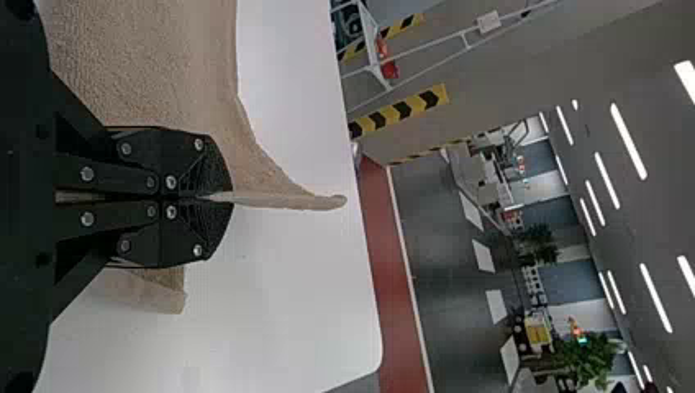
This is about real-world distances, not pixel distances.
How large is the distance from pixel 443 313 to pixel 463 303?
1047 mm

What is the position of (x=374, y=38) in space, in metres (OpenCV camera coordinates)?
(0.142, -1.027, 2.324)

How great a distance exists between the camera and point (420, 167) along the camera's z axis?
15.313 ft

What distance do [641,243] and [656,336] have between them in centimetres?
274.2

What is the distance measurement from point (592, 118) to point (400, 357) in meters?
6.91

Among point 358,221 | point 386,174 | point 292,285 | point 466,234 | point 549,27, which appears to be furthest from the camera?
point 466,234

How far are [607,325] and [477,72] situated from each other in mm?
14326

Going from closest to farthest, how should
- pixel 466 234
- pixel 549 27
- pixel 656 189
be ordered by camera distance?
1. pixel 549 27
2. pixel 656 189
3. pixel 466 234

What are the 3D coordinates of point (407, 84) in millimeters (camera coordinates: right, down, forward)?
(364, -742, 2378)

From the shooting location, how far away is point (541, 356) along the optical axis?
24.336 feet

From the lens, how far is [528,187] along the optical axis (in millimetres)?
13602

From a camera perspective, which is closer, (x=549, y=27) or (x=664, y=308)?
(x=549, y=27)

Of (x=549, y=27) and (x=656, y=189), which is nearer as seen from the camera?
(x=549, y=27)

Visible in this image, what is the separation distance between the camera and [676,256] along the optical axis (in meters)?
5.04

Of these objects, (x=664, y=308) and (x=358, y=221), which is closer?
(x=358, y=221)

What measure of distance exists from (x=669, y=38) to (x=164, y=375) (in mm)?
2871

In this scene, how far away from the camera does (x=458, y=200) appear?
21.500ft

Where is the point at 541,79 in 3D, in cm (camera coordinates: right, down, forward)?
(120.2, -73.7, 224.9)

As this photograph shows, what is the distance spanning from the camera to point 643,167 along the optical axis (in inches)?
202.98

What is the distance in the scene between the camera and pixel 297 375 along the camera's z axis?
36.0 cm

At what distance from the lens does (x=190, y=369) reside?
0.27m

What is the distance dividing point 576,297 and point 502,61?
14.19 m

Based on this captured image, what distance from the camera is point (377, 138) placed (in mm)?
2729
